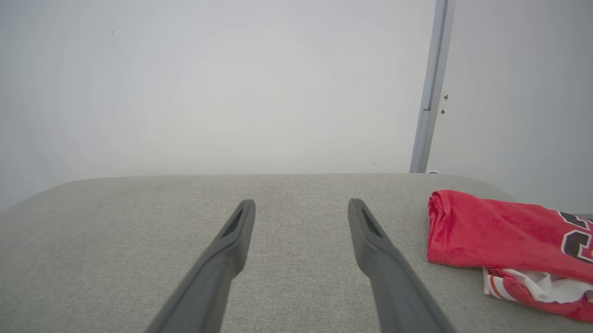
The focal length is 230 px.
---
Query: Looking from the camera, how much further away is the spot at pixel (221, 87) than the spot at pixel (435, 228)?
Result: 32.5 cm
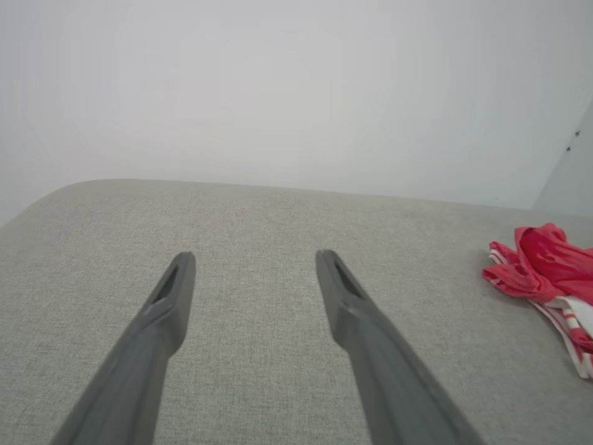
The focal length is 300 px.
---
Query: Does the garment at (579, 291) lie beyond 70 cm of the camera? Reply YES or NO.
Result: NO
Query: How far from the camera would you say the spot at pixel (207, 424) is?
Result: 19.3 cm
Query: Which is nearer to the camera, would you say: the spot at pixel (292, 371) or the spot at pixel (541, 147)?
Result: the spot at pixel (292, 371)
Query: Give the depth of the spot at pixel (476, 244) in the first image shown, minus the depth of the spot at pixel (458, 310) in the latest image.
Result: -5.2 cm
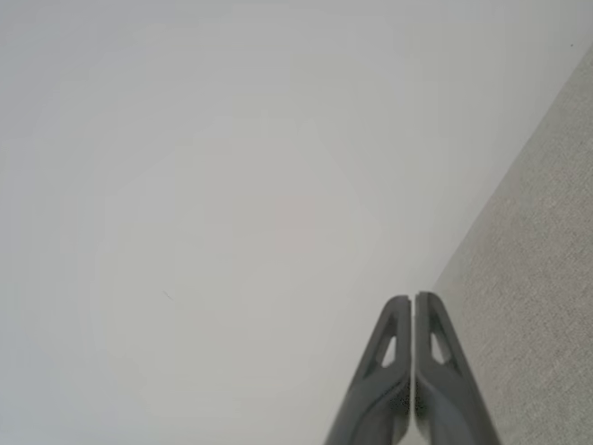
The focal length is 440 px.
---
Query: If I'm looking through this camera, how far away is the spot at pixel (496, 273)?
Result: 32.2 cm
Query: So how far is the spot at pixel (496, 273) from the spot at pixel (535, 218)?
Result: 5.4 cm
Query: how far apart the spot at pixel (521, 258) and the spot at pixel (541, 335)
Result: 7.1 cm
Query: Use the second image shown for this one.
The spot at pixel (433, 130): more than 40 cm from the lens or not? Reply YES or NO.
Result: YES
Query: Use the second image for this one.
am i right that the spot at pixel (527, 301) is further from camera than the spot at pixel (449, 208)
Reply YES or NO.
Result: NO
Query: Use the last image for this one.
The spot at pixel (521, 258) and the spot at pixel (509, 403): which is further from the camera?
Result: the spot at pixel (521, 258)
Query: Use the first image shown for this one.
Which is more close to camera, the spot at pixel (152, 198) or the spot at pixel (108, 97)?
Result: the spot at pixel (152, 198)
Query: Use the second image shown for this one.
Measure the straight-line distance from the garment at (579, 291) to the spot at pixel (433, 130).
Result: 46.7 cm
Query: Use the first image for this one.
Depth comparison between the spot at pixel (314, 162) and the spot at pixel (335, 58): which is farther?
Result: the spot at pixel (314, 162)
